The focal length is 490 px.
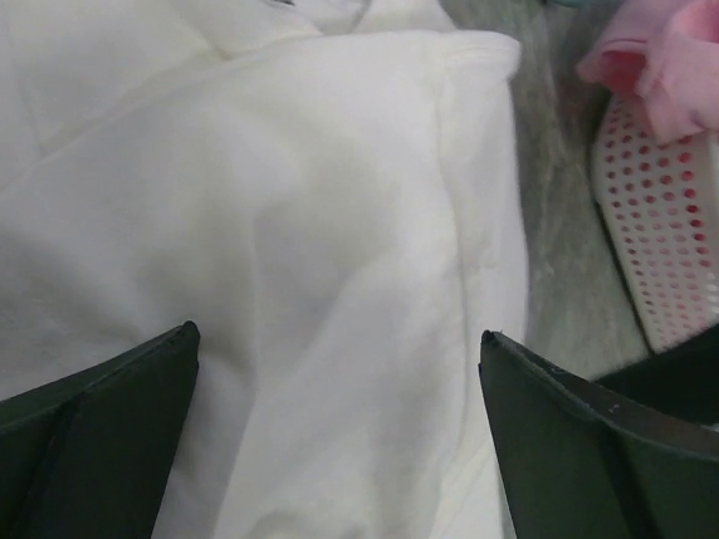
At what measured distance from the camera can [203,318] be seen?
0.15 m

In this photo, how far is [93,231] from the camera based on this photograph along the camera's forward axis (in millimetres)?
135

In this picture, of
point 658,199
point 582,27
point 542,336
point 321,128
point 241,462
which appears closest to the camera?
point 241,462

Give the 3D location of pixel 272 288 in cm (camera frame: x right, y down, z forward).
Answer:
(-3.0, 0.7, 17.2)

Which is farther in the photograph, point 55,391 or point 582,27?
point 582,27

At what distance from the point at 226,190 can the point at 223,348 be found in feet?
0.17

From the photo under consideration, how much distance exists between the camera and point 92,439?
91mm

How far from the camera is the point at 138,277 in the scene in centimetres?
14.2

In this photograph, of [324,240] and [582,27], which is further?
[582,27]

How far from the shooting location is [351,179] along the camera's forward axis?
19.5cm

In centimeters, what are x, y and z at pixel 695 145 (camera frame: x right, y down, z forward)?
(20.7, -7.7, 30.3)

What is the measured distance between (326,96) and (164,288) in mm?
94

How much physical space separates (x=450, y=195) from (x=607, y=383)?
109 millimetres

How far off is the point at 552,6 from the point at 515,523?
0.34 metres

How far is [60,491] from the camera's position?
0.267 ft

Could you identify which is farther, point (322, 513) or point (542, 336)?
point (542, 336)

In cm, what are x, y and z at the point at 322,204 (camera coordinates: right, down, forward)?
(-1.4, -2.5, 18.6)

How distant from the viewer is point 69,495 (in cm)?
8.4

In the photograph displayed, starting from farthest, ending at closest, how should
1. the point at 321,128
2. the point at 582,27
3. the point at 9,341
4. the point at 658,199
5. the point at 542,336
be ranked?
the point at 582,27
the point at 658,199
the point at 542,336
the point at 321,128
the point at 9,341

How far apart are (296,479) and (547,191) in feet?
0.81

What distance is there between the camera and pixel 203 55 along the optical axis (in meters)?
0.16

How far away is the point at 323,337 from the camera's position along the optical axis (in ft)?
0.61

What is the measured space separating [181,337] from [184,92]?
77mm
